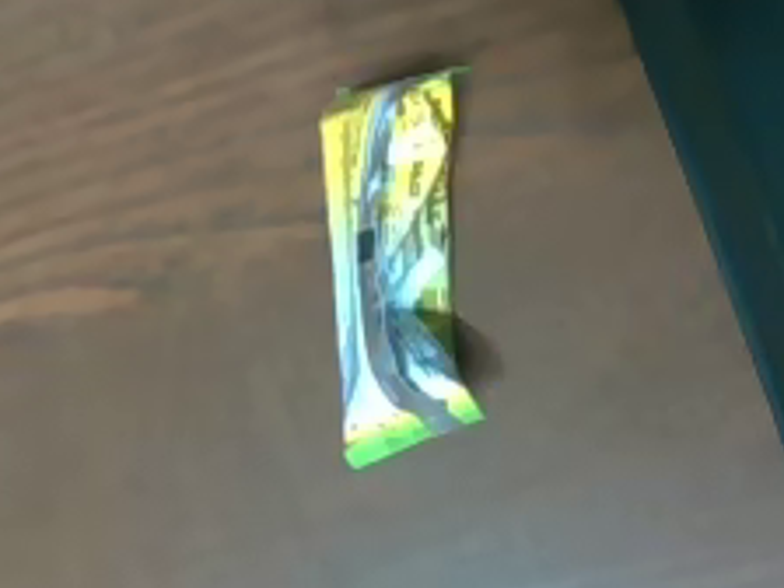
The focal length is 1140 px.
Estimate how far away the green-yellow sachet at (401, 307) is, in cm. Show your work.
Actual size ≈ 11.5 cm
Edge pixels: (390, 81), (409, 444)
Size in pixels = sqrt((409 - 390)^2 + (444 - 81)^2) = 363 px
Depth = focal length * actual size / size in pixels = 1140 * 11.5 / 363 = 36.1 cm
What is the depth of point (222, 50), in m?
0.400
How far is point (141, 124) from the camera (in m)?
0.406
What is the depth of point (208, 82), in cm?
40.0
